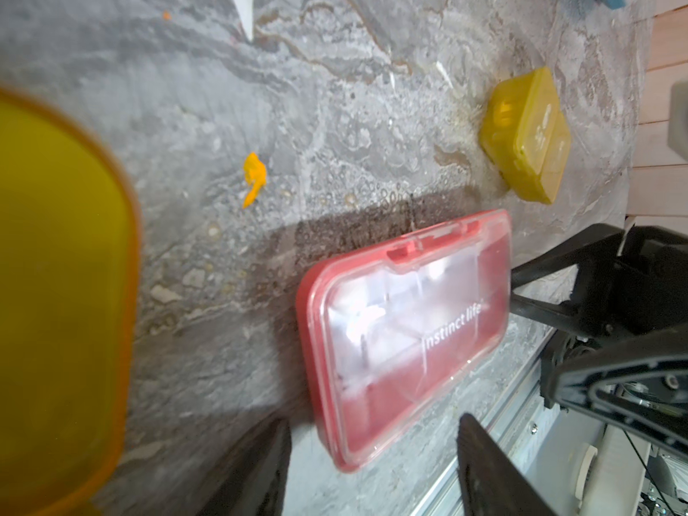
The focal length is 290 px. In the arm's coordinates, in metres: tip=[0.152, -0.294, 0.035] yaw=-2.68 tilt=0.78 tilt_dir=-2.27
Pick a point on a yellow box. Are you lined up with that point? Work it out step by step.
Yellow box: at (525, 121)
Spot straight below the gripper: (335, 396)
Offset right in the image ≈ 0.090 m
Offset up in the image ≈ 0.103 m
Image right, in the arm's axes = (cos(yaw), sin(yaw)) = (cos(-2.68), sin(-2.68)) = (-0.895, -0.445)
Image up, in the arm's axes = (-sin(yaw), cos(yaw)) = (0.445, -0.895)
Move = offset right * image right + offset up * image up = 0.090 * (-0.895, -0.445) + 0.103 * (0.445, -0.895) = (-0.035, -0.132) m
New position = tip + move = (0.152, -0.294) + (-0.035, -0.132) = (0.117, -0.426) m
Length of the move = sqrt((-0.035)^2 + (-0.132)^2) = 0.137 m
Lined up (within 0.02 m)? 0.137 >= 0.02, so no
